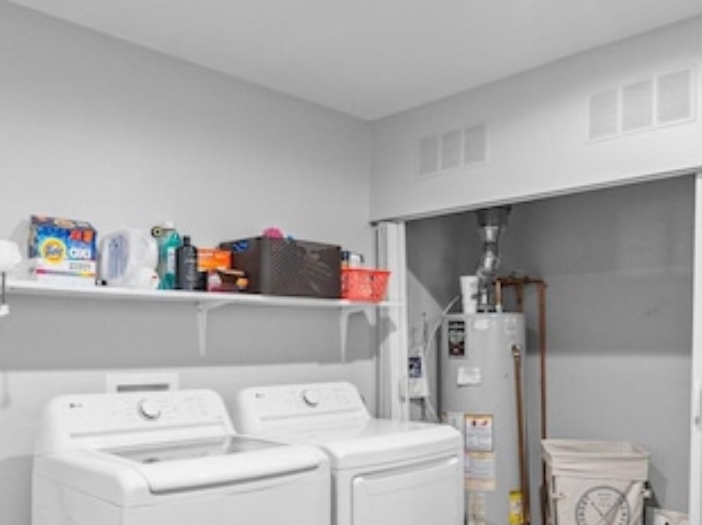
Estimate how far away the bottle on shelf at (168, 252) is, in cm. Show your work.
Endpoints: (165, 222), (173, 289)
Real size ≈ 24.9 cm
Size in pixels = √((173 - 165)² + (289 - 222)²) = 67 px
Focal length ≈ 690 px
Depth = focal length × real size / size in pixels = 690 × 24.9 / 67 = 256.4 cm
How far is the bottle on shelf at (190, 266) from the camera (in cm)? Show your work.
Endpoints: (187, 235), (189, 291)
Real size ≈ 20.7 cm
Size in pixels = √((189 - 187)² + (291 - 235)²) = 56 px
Depth = focal length × real size / size in pixels = 690 × 20.7 / 56 = 255.1 cm
